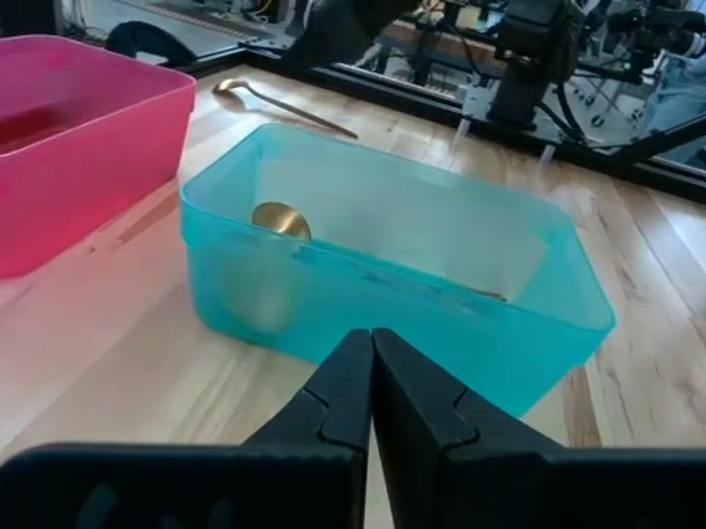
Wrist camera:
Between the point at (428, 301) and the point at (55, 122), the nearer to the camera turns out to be the point at (428, 301).
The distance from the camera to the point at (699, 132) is 56 centimeters.
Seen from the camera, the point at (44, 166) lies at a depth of 21 centimeters.
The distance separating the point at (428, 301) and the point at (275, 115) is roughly 38 centimeters.
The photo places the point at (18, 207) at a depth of 21 centimeters.
